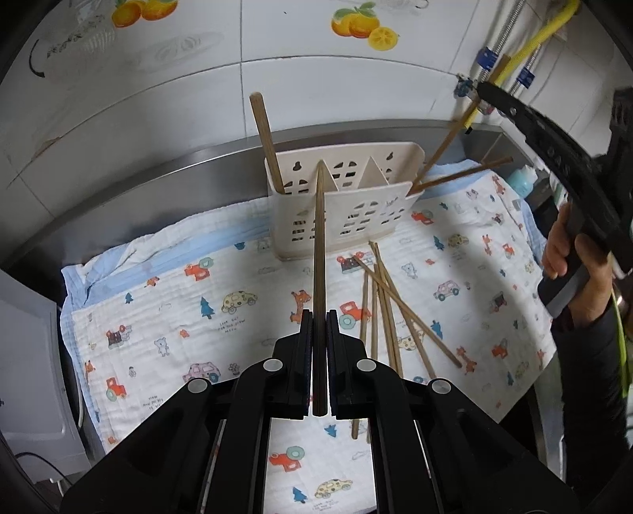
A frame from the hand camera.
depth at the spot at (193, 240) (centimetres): 32.4
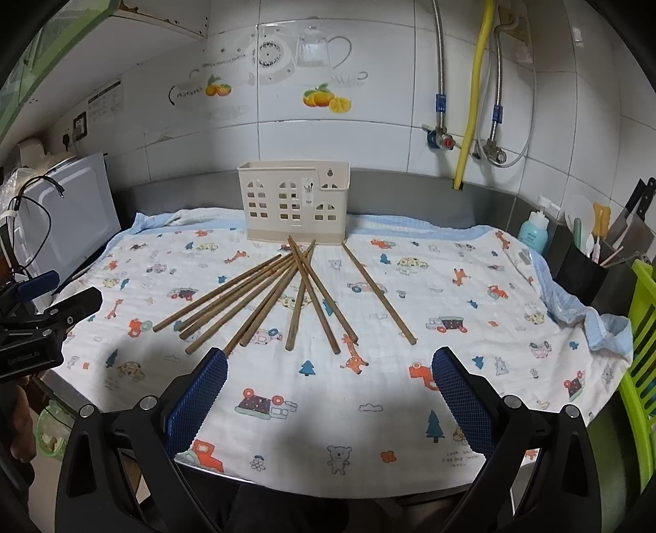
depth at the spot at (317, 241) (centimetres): 45.8
